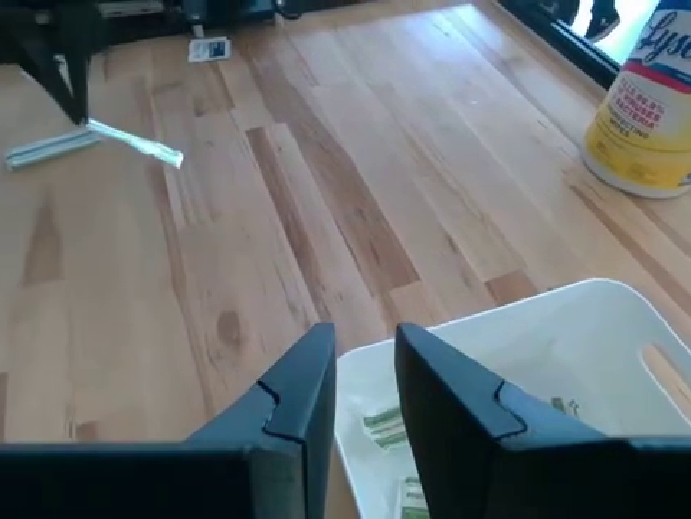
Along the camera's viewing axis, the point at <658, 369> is 13 inches out.
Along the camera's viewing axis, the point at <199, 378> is 12 inches out.
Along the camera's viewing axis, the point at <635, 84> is 15 inches out.
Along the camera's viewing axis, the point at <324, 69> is 22 inches out.
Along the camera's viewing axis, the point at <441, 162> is 18 inches out.
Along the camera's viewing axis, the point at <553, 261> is 15 inches out.
